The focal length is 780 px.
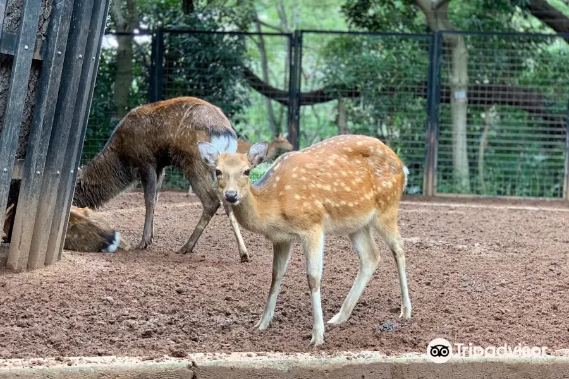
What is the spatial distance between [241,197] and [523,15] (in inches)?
432

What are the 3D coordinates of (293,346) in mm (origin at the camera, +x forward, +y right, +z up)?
(4188, 49, -839)

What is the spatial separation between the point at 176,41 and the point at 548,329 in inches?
355

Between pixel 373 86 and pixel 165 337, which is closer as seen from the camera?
pixel 165 337

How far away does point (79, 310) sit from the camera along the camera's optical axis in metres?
4.66

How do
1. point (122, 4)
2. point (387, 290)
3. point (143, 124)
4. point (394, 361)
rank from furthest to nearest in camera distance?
1. point (122, 4)
2. point (143, 124)
3. point (387, 290)
4. point (394, 361)

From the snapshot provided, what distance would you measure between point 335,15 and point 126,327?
1855cm

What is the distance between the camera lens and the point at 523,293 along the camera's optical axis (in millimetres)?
5324

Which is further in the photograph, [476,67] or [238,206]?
[476,67]

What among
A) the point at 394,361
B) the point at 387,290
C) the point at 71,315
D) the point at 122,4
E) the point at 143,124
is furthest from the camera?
the point at 122,4

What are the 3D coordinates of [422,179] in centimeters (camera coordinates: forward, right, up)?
(1273, 223, 16)

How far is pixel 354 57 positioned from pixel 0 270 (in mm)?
8892

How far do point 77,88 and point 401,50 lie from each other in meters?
8.31

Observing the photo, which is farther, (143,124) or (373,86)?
(373,86)

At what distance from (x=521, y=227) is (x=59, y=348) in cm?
586

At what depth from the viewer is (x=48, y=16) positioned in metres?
5.09

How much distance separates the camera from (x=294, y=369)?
12.3ft

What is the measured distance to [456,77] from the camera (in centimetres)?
1277

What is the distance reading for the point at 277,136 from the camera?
1366 centimetres

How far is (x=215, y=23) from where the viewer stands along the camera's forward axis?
43.8 ft

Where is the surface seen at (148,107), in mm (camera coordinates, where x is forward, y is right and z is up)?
(7117, -1237, 749)

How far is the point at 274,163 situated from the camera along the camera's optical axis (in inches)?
194

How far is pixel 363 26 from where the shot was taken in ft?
47.2
